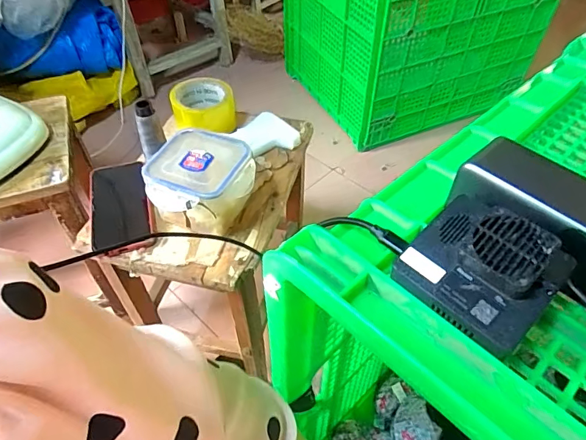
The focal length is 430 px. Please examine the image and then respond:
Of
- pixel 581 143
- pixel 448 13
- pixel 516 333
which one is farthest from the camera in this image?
pixel 448 13

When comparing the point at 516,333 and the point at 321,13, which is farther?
the point at 321,13

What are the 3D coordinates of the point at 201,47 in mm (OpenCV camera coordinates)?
(-346, -651, 1626)

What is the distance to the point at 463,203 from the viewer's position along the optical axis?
10.79 inches

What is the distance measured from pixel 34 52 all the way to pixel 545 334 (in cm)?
159.8

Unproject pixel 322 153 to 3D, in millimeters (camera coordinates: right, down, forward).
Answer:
(100, -225, 1453)

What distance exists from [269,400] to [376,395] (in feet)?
1.968

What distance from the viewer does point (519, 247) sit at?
9.33 inches

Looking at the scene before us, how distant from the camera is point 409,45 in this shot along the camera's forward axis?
1.149 metres

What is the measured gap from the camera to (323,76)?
4.742 feet

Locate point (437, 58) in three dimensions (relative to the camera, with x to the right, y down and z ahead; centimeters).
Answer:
(40.8, -45.8, 122.1)

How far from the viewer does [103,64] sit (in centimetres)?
146.4

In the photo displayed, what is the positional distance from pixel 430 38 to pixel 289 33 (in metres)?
0.563

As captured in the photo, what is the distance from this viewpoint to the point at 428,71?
1.247 metres

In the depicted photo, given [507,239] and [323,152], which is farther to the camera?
[323,152]

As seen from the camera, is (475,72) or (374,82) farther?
(475,72)

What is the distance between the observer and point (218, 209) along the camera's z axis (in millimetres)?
548

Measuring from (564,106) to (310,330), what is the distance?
13.08 inches

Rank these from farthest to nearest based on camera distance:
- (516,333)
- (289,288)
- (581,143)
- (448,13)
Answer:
(448,13)
(581,143)
(289,288)
(516,333)

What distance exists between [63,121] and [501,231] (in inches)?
30.02

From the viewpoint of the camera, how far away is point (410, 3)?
1057 mm

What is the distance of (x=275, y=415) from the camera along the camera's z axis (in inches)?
11.70

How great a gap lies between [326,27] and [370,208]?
1122 mm
